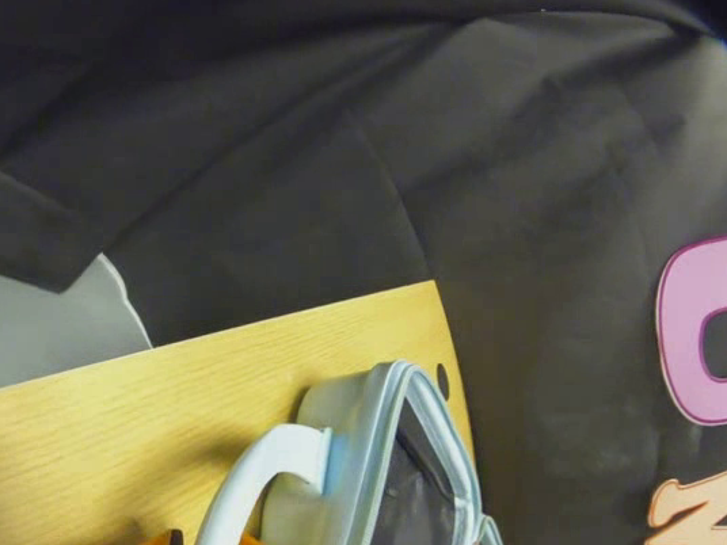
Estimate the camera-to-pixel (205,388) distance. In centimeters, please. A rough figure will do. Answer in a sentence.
Its depth is about 17 cm.
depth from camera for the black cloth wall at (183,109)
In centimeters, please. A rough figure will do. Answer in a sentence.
That's 55 cm.
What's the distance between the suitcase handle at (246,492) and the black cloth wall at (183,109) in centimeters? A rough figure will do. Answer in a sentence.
They're about 60 cm apart.
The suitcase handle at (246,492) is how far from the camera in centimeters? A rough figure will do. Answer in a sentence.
It's roughly 11 cm from the lens.
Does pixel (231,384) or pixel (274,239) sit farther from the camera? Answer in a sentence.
Pixel (274,239) lies farther out.
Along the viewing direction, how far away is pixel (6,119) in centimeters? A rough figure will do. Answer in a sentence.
That's 39 cm.
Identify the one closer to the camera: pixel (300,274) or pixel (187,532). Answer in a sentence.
The nearer one is pixel (187,532).
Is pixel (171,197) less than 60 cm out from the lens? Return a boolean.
false
